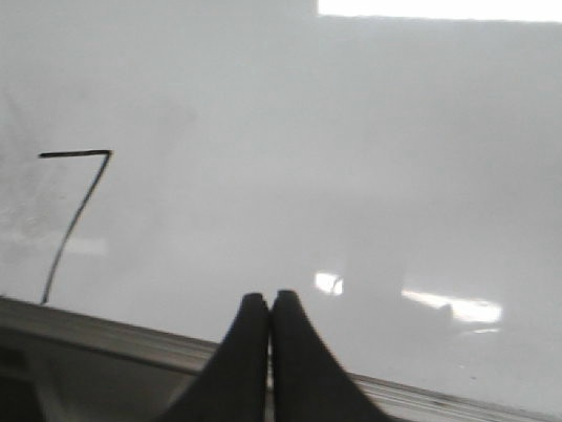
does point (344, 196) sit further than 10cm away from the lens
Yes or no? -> yes
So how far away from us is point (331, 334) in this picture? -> 30.0cm
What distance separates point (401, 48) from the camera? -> 30.5cm
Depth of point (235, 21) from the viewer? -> 32.6cm
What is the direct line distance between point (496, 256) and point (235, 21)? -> 21.2cm
